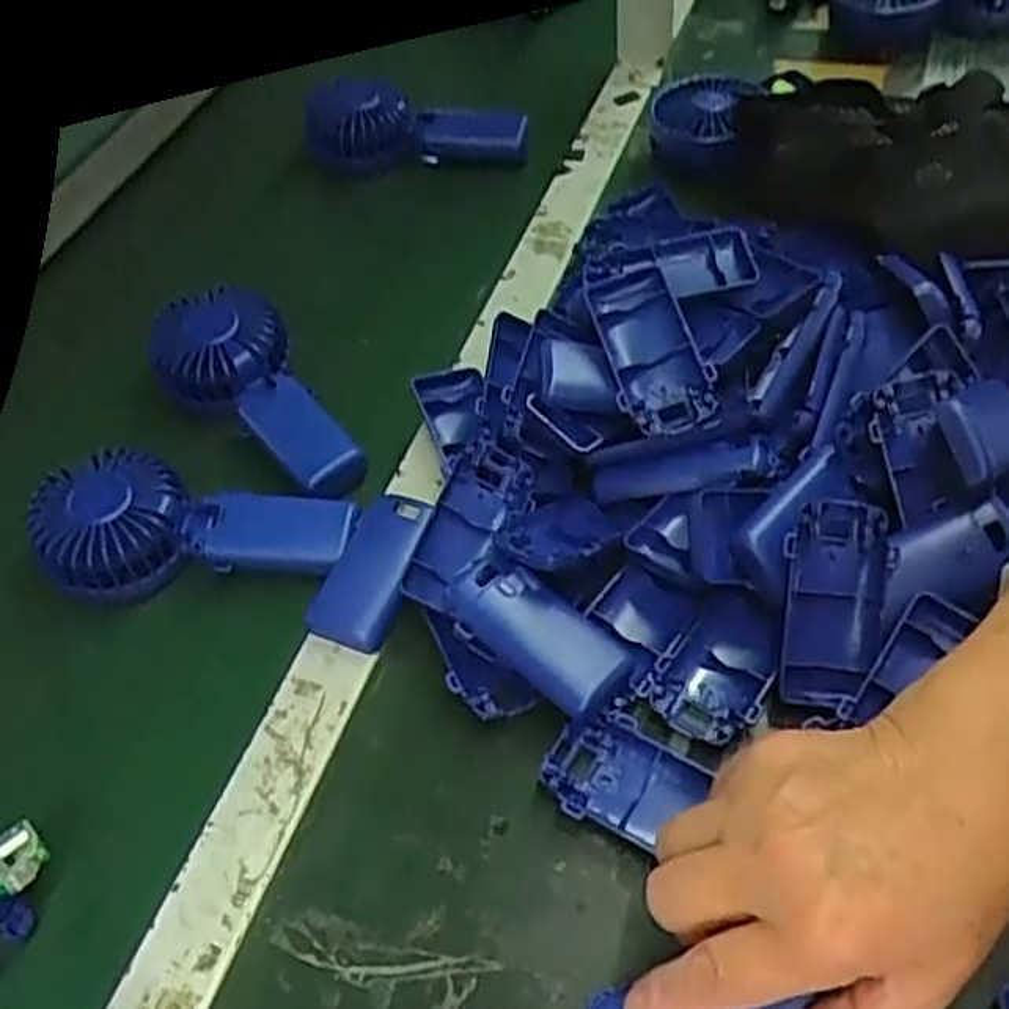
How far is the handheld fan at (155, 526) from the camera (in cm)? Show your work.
Edges: (31, 496), (333, 565)
Actual size ≈ 16.8 cm
Apparent size = √((333 − 31)² + (565 − 496)²) = 310 px
Focal length ≈ 970 px
Distance = focal length × actual size ÷ apparent size = 970 × 16.8 ÷ 310 = 52.6 cm
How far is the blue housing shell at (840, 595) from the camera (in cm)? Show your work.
Edges: (846, 500), (825, 714)
Actual size ≈ 10.1 cm
Apparent size = √((846 − 825)² + (714 − 500)²) = 215 px
Distance = focal length × actual size ÷ apparent size = 970 × 10.1 ÷ 215 = 45.6 cm
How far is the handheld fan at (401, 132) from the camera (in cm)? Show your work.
Edges: (304, 125), (529, 125)
Actual size ≈ 16.8 cm
Apparent size = 529 − 304 = 225 px
Distance = focal length × actual size ÷ apparent size = 970 × 16.8 ÷ 225 = 72.4 cm
